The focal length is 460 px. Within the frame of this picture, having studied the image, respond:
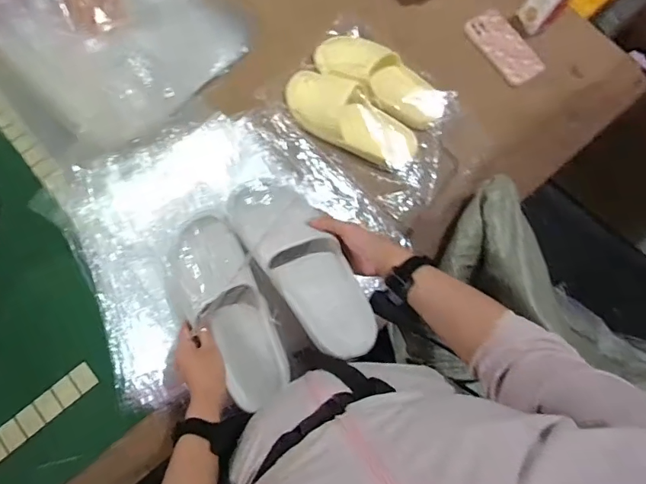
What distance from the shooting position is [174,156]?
0.740 metres

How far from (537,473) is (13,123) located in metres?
0.869

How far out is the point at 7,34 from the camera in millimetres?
733

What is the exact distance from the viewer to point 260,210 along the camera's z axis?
1.973 feet

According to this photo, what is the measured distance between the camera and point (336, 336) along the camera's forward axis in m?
0.592

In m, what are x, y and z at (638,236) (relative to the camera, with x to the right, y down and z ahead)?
(0.950, -0.018, 1.471)

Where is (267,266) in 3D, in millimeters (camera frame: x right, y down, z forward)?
(-73, 32, 588)

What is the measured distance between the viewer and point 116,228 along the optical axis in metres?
0.673

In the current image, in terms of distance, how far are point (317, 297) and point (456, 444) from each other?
337 mm

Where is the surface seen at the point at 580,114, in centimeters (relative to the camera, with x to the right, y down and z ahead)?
(45.4, -22.7, 85.5)

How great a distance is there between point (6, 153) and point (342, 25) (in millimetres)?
632

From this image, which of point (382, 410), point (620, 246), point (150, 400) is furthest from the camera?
point (620, 246)

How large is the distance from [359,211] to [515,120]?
344 millimetres

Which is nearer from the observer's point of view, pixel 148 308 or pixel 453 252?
pixel 148 308

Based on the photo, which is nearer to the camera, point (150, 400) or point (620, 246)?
point (150, 400)

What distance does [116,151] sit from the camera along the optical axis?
2.318ft

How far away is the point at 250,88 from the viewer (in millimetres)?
1056

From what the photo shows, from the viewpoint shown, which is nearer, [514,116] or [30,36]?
[30,36]

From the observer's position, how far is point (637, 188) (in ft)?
4.293

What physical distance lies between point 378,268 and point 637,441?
37.2cm

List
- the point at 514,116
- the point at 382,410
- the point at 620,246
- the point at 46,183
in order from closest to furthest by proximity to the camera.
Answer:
the point at 382,410 < the point at 46,183 < the point at 514,116 < the point at 620,246

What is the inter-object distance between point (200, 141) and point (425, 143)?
382 millimetres

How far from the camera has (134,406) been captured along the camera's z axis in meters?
0.633
